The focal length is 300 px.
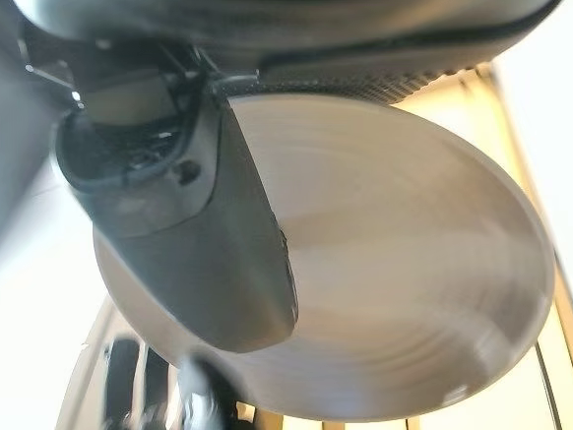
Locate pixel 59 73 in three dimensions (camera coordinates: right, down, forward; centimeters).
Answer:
(-3.8, -2.4, 5.0)

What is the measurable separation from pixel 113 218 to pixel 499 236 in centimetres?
12.5

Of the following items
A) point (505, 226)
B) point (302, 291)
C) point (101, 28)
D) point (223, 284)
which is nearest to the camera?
point (101, 28)

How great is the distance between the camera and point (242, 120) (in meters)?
0.095

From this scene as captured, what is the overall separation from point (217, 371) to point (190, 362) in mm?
16

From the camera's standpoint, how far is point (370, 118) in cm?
9.1

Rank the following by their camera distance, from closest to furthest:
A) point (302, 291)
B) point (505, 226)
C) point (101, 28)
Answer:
point (101, 28)
point (505, 226)
point (302, 291)

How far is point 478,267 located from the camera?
0.404 feet

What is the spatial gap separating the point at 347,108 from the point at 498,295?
0.103 m

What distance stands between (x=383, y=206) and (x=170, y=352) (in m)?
0.140

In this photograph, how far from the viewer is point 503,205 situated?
103 millimetres

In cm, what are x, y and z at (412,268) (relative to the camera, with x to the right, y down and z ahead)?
(5.8, 2.5, 13.8)

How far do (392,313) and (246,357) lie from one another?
0.086 metres

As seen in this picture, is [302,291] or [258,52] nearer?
[258,52]

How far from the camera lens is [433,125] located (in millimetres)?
89

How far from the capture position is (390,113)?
0.291 feet

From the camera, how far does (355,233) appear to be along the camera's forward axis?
136 millimetres

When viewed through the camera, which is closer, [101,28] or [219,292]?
[101,28]

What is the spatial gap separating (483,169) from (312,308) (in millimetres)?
105

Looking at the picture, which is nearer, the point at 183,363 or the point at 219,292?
the point at 219,292

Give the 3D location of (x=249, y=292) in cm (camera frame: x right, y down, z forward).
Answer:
(-0.9, 2.0, 7.6)

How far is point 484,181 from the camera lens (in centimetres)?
9.7

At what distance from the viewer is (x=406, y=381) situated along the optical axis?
159 millimetres
